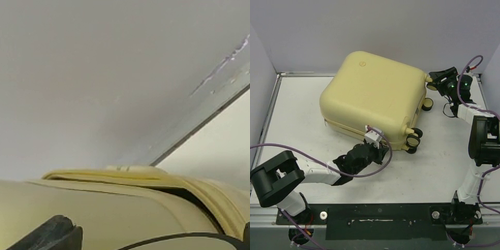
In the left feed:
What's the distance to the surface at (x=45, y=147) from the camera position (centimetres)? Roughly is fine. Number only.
57
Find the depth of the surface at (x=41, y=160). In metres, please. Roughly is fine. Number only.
0.60
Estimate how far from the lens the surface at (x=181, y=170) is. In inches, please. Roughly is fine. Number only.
19
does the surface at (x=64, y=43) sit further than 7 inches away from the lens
Yes.
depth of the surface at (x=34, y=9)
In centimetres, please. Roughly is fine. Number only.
37
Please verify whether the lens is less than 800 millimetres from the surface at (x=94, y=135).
Yes.
